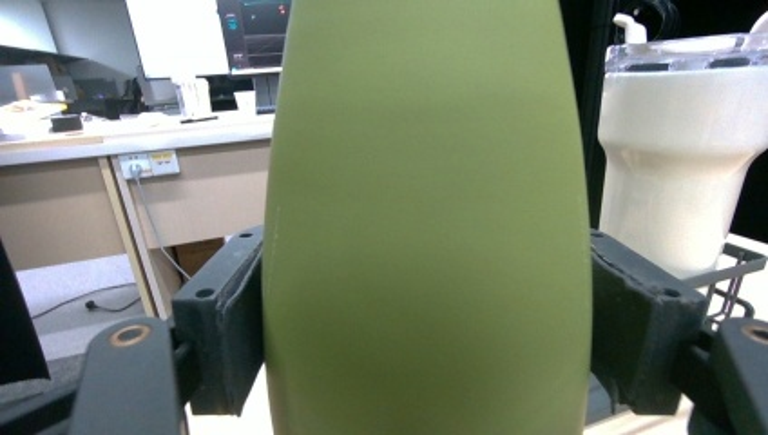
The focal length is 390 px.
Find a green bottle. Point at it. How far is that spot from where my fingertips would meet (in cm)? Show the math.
Where the fingertips would meet: at (417, 243), depth ≈ 11.4 cm
Green bottle: at (428, 280), depth ≈ 6.6 cm
Ahead = object depth − fingertip depth = 6.6 − 11.4 = -4.8 cm
Right of the fingertips ≈ -0.2 cm
Down from the fingertips ≈ 0.3 cm
Total distance = √(ahead² + right² + down²) = √((-4.8)² + (-0.2)² + 0.3²) = 4.8 cm
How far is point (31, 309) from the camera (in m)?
1.698
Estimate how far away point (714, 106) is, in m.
0.226
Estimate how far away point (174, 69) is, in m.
3.740
